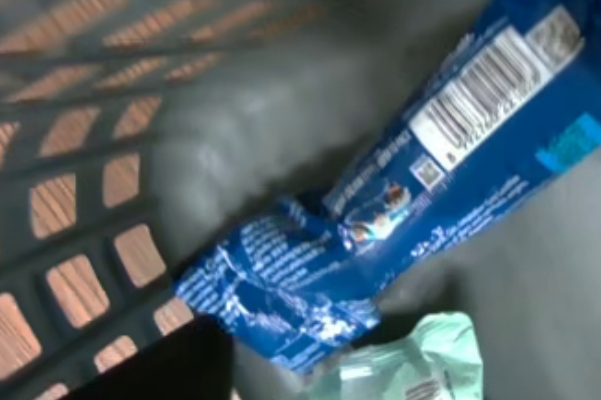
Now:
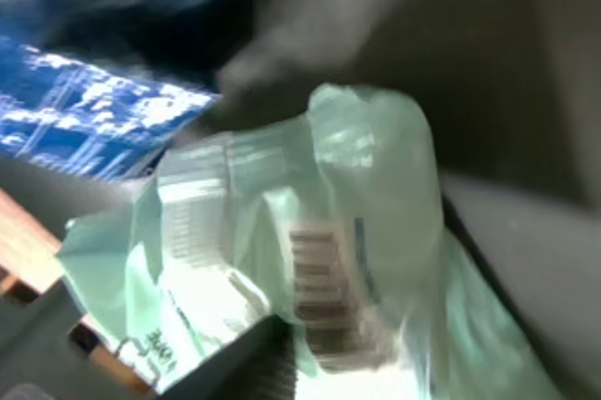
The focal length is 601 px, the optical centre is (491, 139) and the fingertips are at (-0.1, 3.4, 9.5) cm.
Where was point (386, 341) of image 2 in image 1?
out of view
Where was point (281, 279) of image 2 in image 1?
out of view
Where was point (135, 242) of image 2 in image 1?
out of view
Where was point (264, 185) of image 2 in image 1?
[393, 367]
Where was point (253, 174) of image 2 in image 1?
[386, 363]
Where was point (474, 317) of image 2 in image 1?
out of view
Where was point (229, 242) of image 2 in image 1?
[376, 390]
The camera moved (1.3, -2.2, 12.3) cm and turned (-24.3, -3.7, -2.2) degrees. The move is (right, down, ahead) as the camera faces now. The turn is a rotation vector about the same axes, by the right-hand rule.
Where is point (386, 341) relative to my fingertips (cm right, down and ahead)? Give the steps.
Match in image 1: out of view, so can't triangulate
Depth: about 8.5 cm
Right of the camera = (x - centre x) * depth / focal length = (386 - 491) * 8.5 / 601 = -1.5 cm
Down from the camera = (y - centre y) * depth / focal length = (341 - 139) * 8.5 / 601 = 2.9 cm
Offset = (right, down, depth) - fingertips = (-1.5, 2.9, 8.5) - (-0.1, 3.4, 9.5) = (-1.4, -0.5, -1.0) cm
Would closing now pinch that exact spot? yes
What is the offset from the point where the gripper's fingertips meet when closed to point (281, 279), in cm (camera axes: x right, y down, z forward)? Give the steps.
Match in image 1: out of view, so can't triangulate
Depth: about 8.6 cm
Right of the camera = (x - centre x) * depth / focal length = (281 - 491) * 8.6 / 601 = -3.0 cm
Down from the camera = (y - centre y) * depth / focal length = (279 - 139) * 8.6 / 601 = 2.0 cm
Offset = (right, down, depth) - fingertips = (-3.0, 2.0, 8.6) - (-0.1, 3.4, 9.5) = (-2.9, -1.4, -0.9) cm
Would closing now pinch that exact spot? maybe
